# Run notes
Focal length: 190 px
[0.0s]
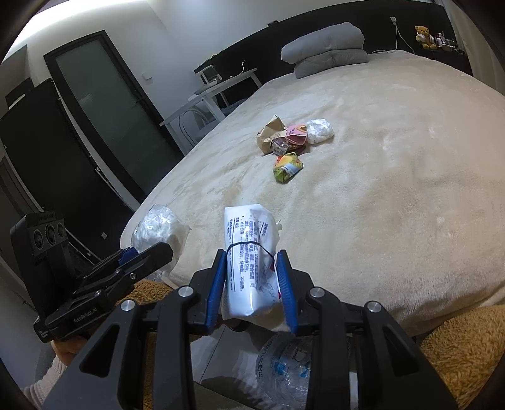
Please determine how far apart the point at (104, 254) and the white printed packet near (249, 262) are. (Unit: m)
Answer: 1.34 metres.
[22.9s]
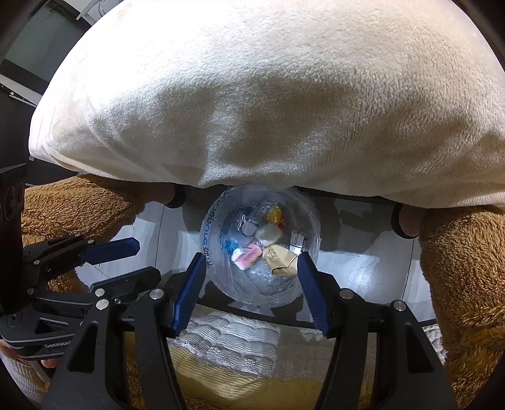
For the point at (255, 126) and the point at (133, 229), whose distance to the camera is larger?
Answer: The point at (133, 229).
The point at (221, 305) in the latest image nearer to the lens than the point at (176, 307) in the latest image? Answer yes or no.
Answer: No.
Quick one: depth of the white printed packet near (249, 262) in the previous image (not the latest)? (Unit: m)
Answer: 0.10 metres.
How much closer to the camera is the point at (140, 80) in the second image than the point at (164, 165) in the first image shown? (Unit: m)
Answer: 1.48 metres.
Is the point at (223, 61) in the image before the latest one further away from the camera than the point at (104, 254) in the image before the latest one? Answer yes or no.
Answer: Yes.
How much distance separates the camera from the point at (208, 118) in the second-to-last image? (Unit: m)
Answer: 1.79 metres.
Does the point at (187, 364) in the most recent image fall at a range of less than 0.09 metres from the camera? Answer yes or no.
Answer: No.
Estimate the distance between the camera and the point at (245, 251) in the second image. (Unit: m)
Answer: 0.48 metres.
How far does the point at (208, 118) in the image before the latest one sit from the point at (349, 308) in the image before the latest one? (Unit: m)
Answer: 2.03 metres.
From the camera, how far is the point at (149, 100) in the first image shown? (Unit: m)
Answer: 1.39 metres.
